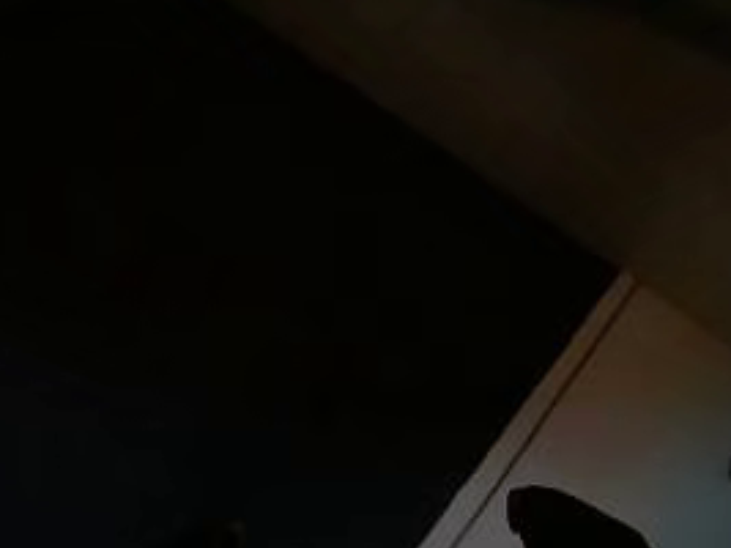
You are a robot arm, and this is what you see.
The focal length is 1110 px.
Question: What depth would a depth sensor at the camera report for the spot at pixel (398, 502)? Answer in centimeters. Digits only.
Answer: 73

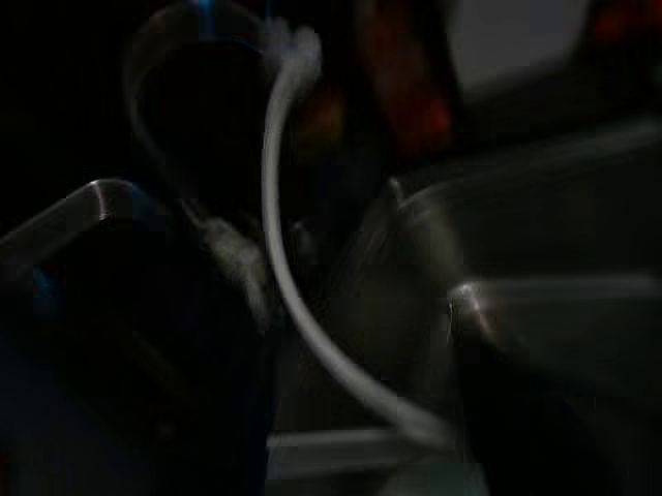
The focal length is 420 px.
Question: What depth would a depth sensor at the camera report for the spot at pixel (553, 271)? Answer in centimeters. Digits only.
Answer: 57

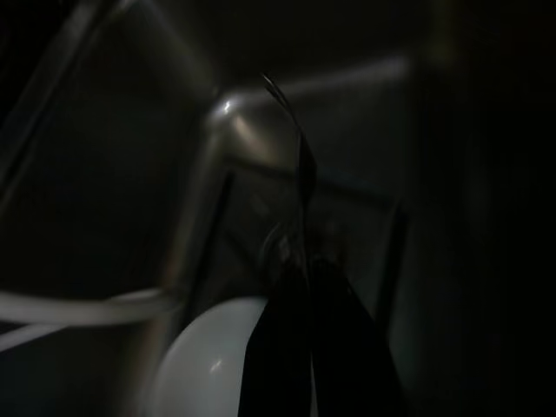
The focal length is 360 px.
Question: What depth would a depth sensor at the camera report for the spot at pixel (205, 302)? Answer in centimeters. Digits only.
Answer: 37

